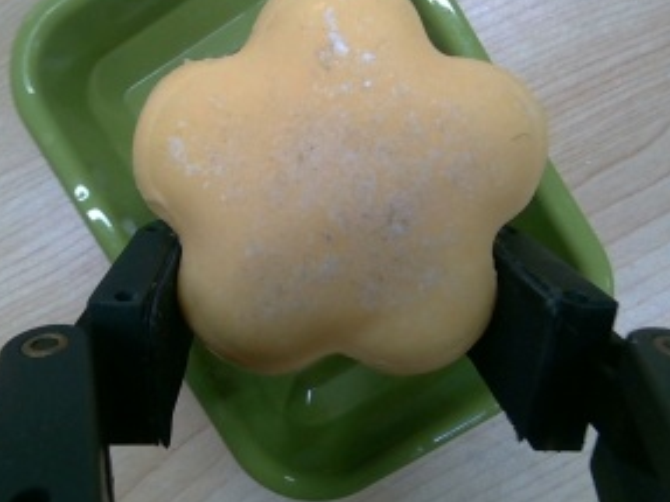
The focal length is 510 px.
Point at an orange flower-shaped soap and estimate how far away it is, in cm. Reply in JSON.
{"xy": [339, 152], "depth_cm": 7.4}
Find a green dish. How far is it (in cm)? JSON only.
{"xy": [323, 426], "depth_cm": 14.2}
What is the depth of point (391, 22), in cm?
7.5
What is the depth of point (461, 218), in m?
0.076
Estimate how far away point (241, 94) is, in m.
0.076
